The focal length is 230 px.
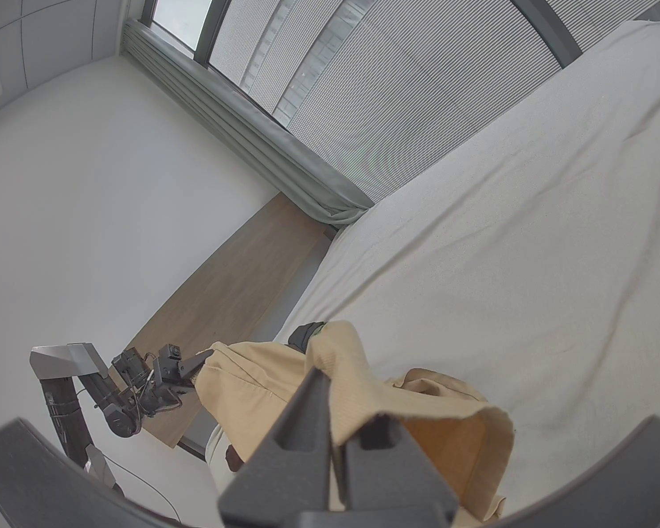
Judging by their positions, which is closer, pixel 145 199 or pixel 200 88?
pixel 145 199

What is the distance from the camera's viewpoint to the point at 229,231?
3.978 ft

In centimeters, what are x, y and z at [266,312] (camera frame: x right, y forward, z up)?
(-31.4, 112.1, -24.5)

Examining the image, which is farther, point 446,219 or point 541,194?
point 446,219

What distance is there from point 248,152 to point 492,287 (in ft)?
4.816

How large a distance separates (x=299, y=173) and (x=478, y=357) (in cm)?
130.0

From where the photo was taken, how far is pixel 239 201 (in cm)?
131.2

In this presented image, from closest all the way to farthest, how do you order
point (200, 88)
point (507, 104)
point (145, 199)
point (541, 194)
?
1. point (541, 194)
2. point (507, 104)
3. point (145, 199)
4. point (200, 88)

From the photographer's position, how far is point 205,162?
4.201 feet

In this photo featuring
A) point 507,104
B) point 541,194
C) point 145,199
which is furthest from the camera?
point 145,199

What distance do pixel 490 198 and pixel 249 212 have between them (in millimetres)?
1234

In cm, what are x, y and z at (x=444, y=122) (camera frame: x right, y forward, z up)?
(57.3, 93.2, 69.2)

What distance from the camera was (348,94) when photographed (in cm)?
101.4

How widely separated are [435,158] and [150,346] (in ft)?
5.322

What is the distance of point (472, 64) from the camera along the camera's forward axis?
0.690 metres

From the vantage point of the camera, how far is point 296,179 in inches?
52.22

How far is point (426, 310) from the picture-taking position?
0.423 meters

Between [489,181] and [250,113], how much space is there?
4.270 feet

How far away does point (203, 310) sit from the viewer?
966 millimetres

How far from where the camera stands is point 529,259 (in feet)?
0.944

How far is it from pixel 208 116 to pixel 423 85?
1.321m

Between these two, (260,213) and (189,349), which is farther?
(260,213)

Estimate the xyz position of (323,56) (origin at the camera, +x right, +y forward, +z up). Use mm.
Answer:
(-40, 913, 1067)
